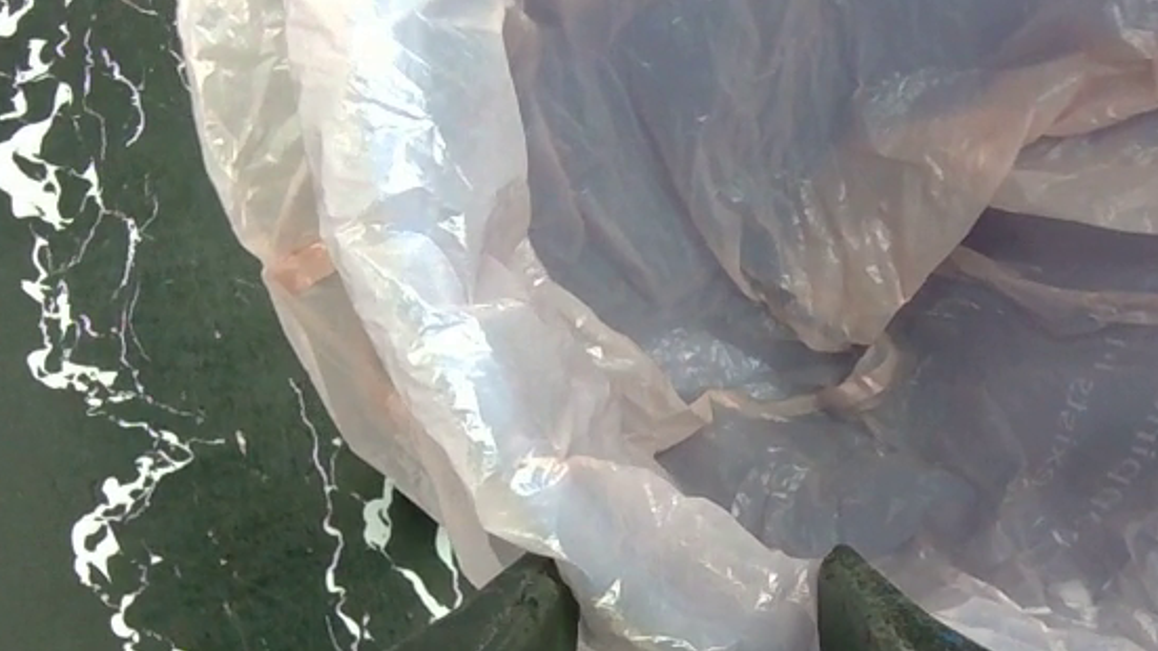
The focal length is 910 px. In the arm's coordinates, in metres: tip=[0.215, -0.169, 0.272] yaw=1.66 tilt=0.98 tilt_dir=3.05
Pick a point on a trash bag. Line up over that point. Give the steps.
Trash bag: pixel (1030, 265)
Going straight down, the gripper lands at: (694, 561)
Gap right in the picture: about 0.142 m
Gap up in the picture: about 0.093 m
Picture right, in the arm's axes = (cos(yaw), sin(yaw)) = (cos(1.66), sin(1.66)) = (-0.089, 0.996)
Picture up, in the arm's axes = (-sin(yaw), cos(yaw)) = (-0.996, -0.089)
Move = gap right * picture right + gap up * picture up = 0.142 * (-0.089, 0.996) + 0.093 * (-0.996, -0.089) = (-0.105, 0.133) m
Goal = tip + move = (0.215, -0.169) + (-0.105, 0.133) = (0.110, -0.036) m
Distance to move = sqrt((-0.105)^2 + 0.133^2) = 0.169 m
Already lined up (within 0.02 m)? 0.169 >= 0.02, so no
